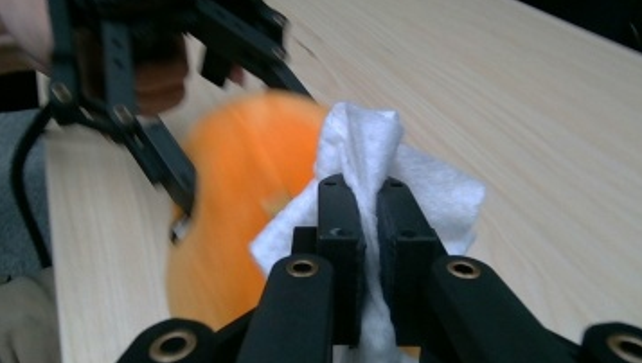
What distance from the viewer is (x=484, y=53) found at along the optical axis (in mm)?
441

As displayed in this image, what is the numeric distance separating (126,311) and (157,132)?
11.8 cm

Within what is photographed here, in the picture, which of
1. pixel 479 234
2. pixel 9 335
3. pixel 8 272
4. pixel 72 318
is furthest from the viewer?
pixel 8 272

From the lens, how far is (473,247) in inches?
9.86

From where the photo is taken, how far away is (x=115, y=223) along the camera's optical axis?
257 millimetres

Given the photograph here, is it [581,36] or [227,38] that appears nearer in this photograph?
[227,38]

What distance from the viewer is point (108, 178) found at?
286 millimetres

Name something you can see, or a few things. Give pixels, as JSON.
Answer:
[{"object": "white wipe", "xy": [389, 171]}]

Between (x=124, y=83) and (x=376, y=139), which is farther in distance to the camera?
(x=124, y=83)

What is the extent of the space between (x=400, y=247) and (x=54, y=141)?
339 mm

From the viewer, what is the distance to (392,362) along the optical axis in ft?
0.25

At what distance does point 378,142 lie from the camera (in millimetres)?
99

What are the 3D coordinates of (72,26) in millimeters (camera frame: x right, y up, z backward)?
(-105, 66, -163)

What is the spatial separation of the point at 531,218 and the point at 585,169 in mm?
81

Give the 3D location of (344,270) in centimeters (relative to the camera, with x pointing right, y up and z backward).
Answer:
(0.4, -1.7, -7.3)

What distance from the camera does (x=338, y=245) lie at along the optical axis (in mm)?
72

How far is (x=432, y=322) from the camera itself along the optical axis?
0.229 feet

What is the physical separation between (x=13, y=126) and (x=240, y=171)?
1.66 meters
